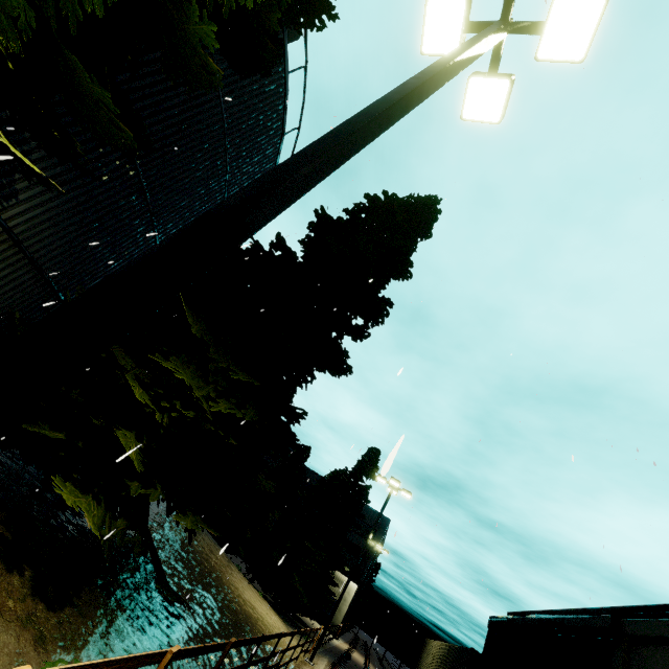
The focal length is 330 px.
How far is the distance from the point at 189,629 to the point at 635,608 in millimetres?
9090

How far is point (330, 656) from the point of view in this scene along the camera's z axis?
22656mm

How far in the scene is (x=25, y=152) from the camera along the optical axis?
20.8ft

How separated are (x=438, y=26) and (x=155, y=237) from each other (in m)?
9.03

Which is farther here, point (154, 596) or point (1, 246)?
point (154, 596)

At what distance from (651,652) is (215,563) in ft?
58.8

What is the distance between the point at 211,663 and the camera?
7762mm

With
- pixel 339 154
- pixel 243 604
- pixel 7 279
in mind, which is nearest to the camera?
pixel 339 154

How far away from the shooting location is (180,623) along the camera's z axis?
7.86 meters

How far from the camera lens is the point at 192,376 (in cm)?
772

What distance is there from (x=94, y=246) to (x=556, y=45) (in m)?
10.2

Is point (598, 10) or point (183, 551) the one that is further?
point (183, 551)

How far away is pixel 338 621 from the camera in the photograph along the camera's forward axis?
37.5 meters

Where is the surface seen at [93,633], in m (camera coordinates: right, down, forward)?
(-3.84, 4.78, 5.34)

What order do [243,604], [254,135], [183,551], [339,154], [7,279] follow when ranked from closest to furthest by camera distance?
[339,154], [7,279], [254,135], [183,551], [243,604]

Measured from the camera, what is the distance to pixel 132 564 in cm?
841

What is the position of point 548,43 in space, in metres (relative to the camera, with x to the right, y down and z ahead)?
(3.06, -4.16, 4.78)

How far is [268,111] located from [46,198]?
7364mm

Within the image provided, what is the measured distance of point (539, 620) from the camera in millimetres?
6949

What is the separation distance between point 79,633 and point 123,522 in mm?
1652

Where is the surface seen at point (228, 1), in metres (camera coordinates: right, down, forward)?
(-1.28, -4.03, 4.05)

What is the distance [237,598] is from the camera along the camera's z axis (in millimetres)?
14828

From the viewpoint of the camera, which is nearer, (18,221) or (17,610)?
(17,610)
